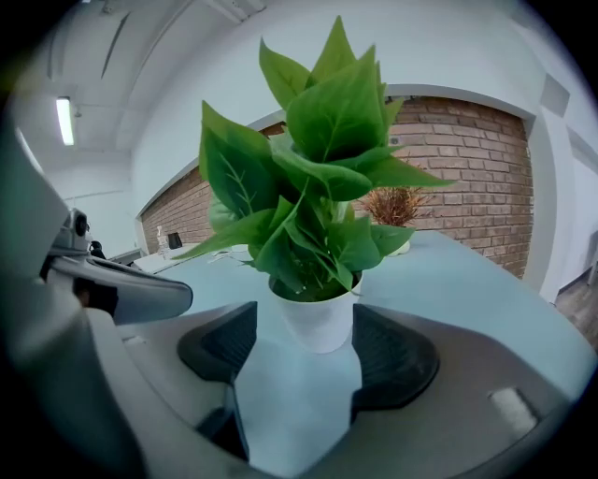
Can you tell how far the small white pot located at x=318, y=318 is from the camera? Round it. -> 11 cm
dist pixel x=186, y=222 to the small white pot located at x=318, y=318? Round it. -> 164 cm
Would you say pixel x=261, y=322 or pixel x=186, y=222 is farther from the camera? -> pixel x=186, y=222
Out of pixel x=407, y=143 and pixel x=272, y=300, which one is the farther away? -> pixel x=407, y=143
